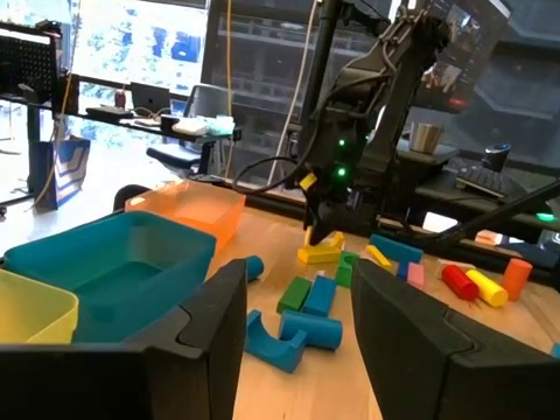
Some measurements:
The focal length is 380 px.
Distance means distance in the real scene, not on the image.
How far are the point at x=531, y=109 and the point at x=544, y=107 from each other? ~0.11 metres.
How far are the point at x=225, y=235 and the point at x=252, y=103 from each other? ~3.03 metres.
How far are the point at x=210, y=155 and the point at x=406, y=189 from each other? ~1.53 metres.
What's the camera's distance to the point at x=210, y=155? ~2.34 metres.
